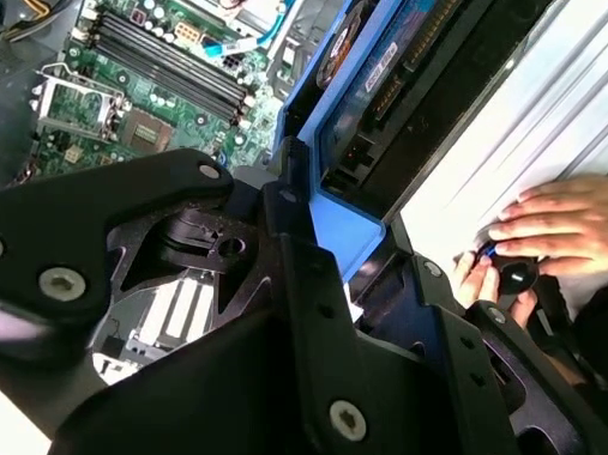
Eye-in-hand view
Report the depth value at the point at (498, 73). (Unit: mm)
I'd estimate 117 mm.
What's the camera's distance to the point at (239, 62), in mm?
It's 396 mm away.
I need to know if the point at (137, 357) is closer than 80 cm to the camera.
yes
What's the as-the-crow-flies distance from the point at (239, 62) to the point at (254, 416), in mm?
~371 mm
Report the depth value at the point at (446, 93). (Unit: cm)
Roughly 12.0 cm.
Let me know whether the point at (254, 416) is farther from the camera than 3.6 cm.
yes
